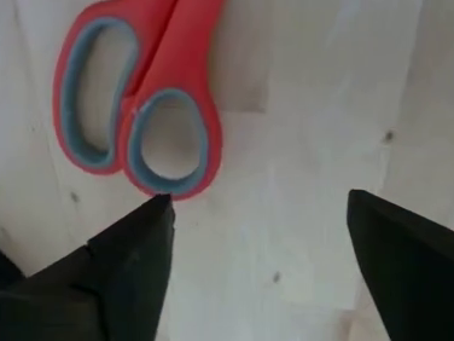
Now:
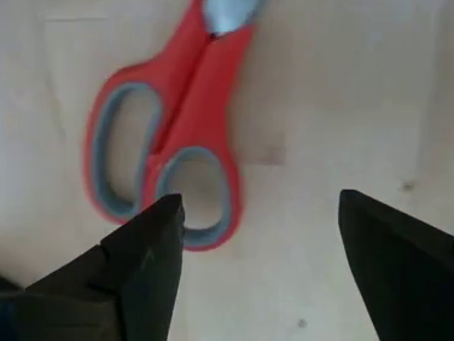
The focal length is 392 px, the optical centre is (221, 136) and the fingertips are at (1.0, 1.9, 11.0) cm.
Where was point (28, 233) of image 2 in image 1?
out of view
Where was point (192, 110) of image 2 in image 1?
[169, 50]
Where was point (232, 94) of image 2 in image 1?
[212, 35]
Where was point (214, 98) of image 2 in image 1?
[193, 36]
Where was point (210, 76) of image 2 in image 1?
[190, 12]
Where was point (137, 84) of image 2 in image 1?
[111, 19]
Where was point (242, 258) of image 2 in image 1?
[219, 207]
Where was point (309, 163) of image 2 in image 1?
[291, 110]
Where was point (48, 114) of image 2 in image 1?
[16, 52]
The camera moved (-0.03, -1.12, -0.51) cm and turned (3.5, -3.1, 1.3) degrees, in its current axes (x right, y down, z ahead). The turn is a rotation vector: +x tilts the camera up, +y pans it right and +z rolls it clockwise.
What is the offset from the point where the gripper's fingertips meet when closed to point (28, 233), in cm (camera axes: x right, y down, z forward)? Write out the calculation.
Same point in image 1: out of view, so can't triangulate
Estimated depth ≈ 18.8 cm
Right of the camera = (x - centre x) × depth / focal length = (28 - 221) × 18.8 / 392 = -9.3 cm
Down from the camera = (y - centre y) × depth / focal length = (233 - 136) × 18.8 / 392 = 4.7 cm
Offset = (right, down, depth) - fingertips = (-9.3, 4.7, 18.8) - (1.0, 1.9, 11.0) = (-10.3, 2.8, 7.8) cm
Between the fingers? no
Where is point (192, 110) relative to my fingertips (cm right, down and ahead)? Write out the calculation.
Same point in image 1: (169, 50)
Lens distortion: small
Corrected for the turn = (169, 50) rotated by (-3.5, 3.1, -1.3) degrees = (189, 76)
Parallax in y = 76 - 110 = -34 px
Pixels from centre = 76 - 136 = -60 px
Depth = (focal length × move down - pixels from centre × move ahead) / parallax = (392 × (-1.12) - (-60) × (-0.51)) / (-34) = (-439.04 - 30.6) / (-34) = -469.64 / (-34) = 13.8 cm
Right of the camera = (x - centre x) × depth / focal length = (192 - 221) × 13.8 / 392 = -1.0 cm
Down from the camera = (y - centre y) × depth / focal length = (110 - 136) × 13.8 / 392 = -0.9 cm
Offset = (right, down, depth) - fingertips = (-1.0, -0.9, 13.8) - (1.0, 1.9, 11.0) = (-2.0, -2.8, 2.8) cm
Between the fingers? no
